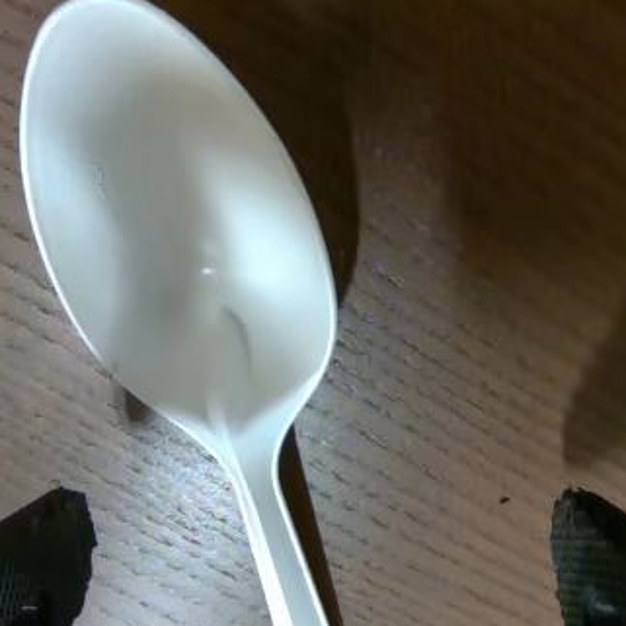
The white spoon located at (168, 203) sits 51mm from the gripper's fingertips.
